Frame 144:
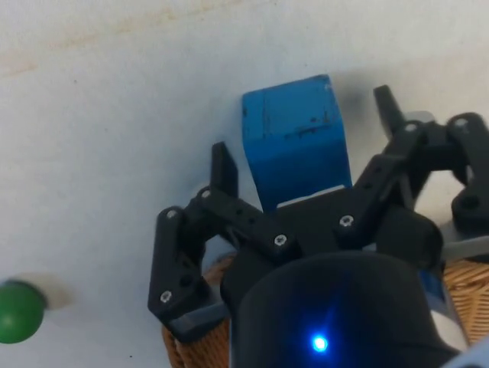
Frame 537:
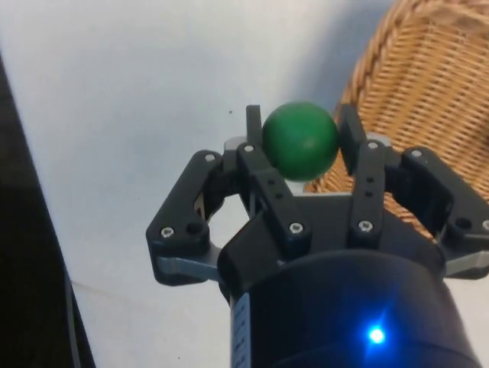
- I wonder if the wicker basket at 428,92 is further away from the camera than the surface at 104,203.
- No.
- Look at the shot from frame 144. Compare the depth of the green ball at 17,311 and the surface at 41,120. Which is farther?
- Depth comparison of the green ball at 17,311 and the surface at 41,120: the farther is the green ball at 17,311.
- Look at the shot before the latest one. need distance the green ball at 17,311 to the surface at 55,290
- Measured point to point, the green ball at 17,311 and the surface at 55,290 are 3.5 centimetres apart.
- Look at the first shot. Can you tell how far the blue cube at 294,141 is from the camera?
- The photo places the blue cube at 294,141 at a depth of 21.6 centimetres.
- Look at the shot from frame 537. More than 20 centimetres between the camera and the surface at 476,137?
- Yes.
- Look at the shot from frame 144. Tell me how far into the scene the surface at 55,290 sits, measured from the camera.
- The camera depth at the surface at 55,290 is 36.4 centimetres.
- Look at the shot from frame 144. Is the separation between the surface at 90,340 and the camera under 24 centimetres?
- No.
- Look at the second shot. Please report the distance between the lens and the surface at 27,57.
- Seen from the camera, the surface at 27,57 lies at a depth of 37.0 centimetres.
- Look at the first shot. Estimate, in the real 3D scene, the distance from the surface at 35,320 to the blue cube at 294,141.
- Taking depth into account, the surface at 35,320 and the blue cube at 294,141 are 24.8 centimetres apart.
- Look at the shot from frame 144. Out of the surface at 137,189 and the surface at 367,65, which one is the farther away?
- Of the pair the surface at 137,189 and the surface at 367,65, the one farther out is the surface at 137,189.
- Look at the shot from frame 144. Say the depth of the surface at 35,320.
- The surface at 35,320 appears at a camera distance of 34.4 centimetres.
